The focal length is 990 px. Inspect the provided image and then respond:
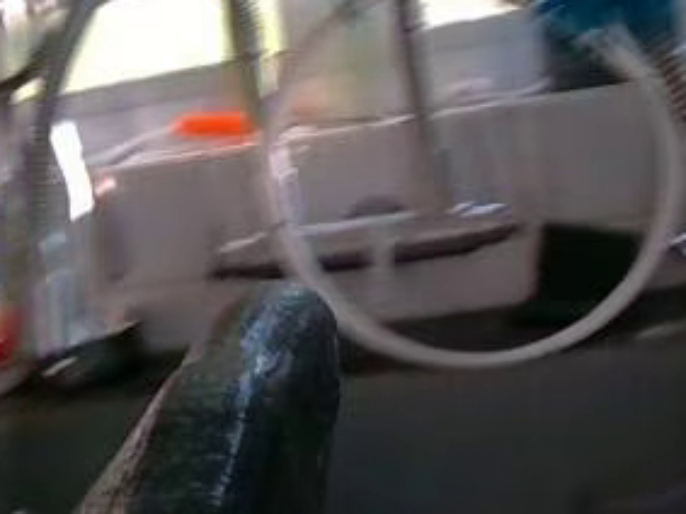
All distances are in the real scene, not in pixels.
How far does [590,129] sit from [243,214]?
0.224 metres

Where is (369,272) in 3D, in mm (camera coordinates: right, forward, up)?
(16, 571, -9)

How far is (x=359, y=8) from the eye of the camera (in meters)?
0.557

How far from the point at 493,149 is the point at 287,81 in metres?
0.129

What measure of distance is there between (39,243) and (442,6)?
0.944 ft

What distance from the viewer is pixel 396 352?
0.552 metres

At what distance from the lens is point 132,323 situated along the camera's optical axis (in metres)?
0.660

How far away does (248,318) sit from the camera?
0.298 feet

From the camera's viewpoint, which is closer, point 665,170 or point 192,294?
point 665,170

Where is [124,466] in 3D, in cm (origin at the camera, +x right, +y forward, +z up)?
(-1.5, 6.9, -1.5)

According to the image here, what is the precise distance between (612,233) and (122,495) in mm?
541

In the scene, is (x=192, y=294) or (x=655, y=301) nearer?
(x=655, y=301)

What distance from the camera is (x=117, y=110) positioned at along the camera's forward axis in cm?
72.4

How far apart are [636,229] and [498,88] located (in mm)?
123

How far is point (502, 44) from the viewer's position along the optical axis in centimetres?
60.5

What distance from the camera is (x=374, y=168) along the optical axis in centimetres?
61.2

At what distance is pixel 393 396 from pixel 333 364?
0.478 metres

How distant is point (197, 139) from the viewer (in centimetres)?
67.7

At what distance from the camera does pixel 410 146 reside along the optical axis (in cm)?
60.3

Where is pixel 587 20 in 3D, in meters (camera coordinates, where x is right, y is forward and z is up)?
(0.100, 0.386, 0.096)
